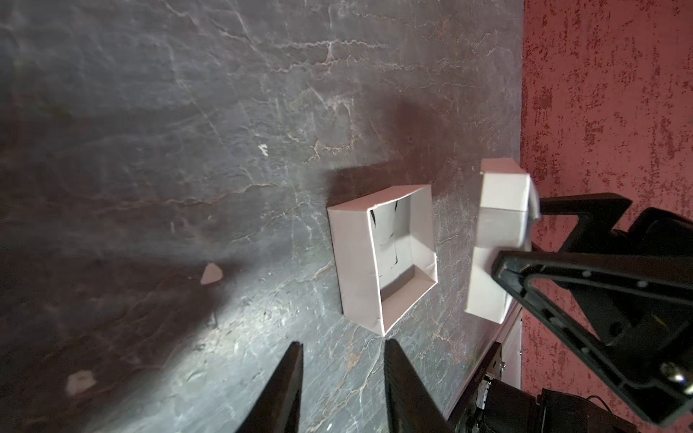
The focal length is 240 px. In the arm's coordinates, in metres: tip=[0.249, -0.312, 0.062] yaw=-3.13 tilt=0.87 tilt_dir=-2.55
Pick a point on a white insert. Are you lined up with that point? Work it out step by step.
White insert: at (390, 232)
Spot straight below the gripper: (277, 313)
Offset right in the picture: about 0.085 m
Offset up in the picture: about 0.034 m
Picture right, in the arm's axes = (cos(yaw), sin(yaw)) = (cos(-3.13), sin(-3.13)) = (-1.000, -0.012)
Picture up, in the arm's axes = (-sin(yaw), cos(yaw)) = (0.012, -1.000)
Move = offset right * picture right + offset up * picture up = 0.085 * (-1.000, -0.012) + 0.034 * (0.012, -1.000) = (-0.085, -0.035) m
New position = tip + move = (0.249, -0.312) + (-0.085, -0.035) = (0.164, -0.347) m
Distance to move = sqrt((-0.085)^2 + (-0.035)^2) = 0.092 m
Lined up (within 0.02 m)? 0.092 >= 0.02, so no
